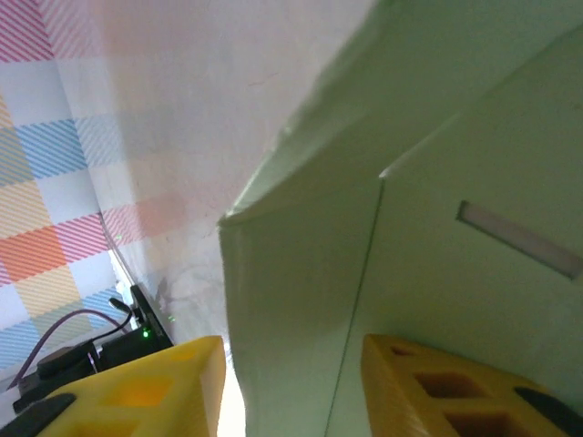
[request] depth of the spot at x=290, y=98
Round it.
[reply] About 10cm
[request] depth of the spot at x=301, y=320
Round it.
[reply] About 9cm
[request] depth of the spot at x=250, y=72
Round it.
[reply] About 11cm
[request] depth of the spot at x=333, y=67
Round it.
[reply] About 8cm
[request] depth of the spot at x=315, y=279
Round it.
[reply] About 9cm
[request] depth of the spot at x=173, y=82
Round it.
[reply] About 16cm
